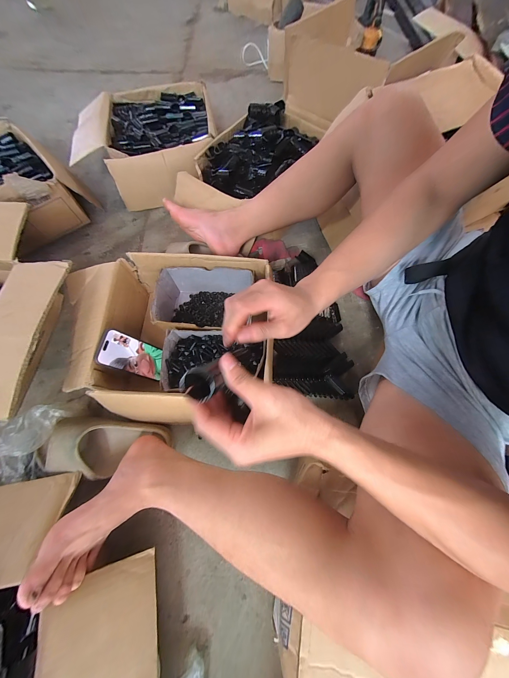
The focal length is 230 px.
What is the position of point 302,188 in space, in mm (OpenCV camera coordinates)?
(104, -327, 492)

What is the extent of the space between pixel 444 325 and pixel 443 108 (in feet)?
1.80

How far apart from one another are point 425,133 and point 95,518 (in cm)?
80.0

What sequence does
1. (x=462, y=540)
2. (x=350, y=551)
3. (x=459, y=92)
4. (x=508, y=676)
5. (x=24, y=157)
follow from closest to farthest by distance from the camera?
1. (x=462, y=540)
2. (x=350, y=551)
3. (x=508, y=676)
4. (x=459, y=92)
5. (x=24, y=157)

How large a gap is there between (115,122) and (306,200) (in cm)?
65.9

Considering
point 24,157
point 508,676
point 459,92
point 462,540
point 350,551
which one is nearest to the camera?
point 462,540

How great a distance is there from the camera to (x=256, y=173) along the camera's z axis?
23.15 inches

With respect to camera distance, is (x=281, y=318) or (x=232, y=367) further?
(x=281, y=318)

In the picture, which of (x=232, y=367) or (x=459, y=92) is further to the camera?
(x=459, y=92)

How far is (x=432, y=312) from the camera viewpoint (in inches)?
14.30

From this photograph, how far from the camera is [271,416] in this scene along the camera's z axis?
0.681 feet

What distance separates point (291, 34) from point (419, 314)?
73.8 cm

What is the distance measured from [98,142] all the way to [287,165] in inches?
22.52

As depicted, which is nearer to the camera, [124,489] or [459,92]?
[124,489]

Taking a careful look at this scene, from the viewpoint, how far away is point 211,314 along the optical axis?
1.868 feet

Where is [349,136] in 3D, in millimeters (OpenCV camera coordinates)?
(175, -375, 419)

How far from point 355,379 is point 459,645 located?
1.257 ft

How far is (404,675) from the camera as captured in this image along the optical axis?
0.19 meters

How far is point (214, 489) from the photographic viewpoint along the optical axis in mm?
327

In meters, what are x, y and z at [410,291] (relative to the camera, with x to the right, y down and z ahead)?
(0.300, -0.092, 0.435)

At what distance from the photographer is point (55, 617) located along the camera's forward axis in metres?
0.29

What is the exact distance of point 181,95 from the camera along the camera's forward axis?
74.6 centimetres

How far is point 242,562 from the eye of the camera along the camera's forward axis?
28.0 centimetres
